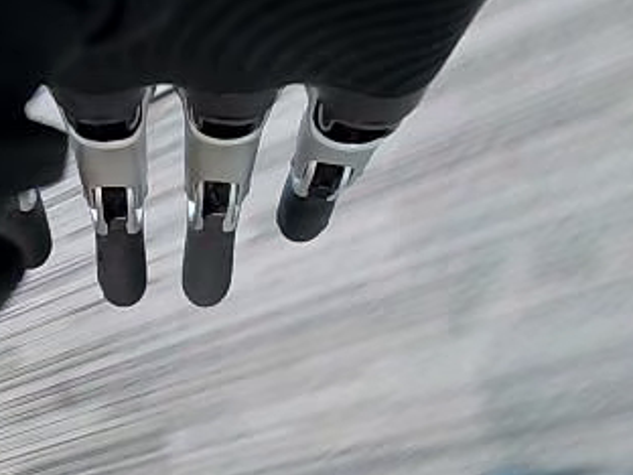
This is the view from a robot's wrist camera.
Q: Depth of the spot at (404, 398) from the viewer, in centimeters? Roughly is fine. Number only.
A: 57
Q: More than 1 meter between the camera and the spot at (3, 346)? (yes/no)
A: No.
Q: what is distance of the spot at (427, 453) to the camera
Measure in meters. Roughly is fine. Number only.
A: 0.56
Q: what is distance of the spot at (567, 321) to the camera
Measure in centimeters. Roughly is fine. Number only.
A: 55
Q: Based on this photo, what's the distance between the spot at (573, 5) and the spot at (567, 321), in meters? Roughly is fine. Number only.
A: 0.27
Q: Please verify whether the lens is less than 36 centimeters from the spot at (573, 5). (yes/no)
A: No.
